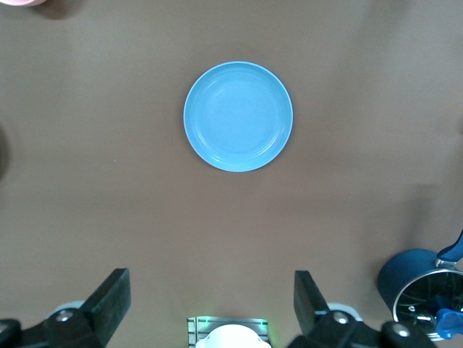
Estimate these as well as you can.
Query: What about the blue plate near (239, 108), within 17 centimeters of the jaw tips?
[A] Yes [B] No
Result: B
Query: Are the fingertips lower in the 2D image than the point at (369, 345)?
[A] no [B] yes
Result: A
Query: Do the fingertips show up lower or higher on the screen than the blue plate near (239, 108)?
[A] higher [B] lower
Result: B
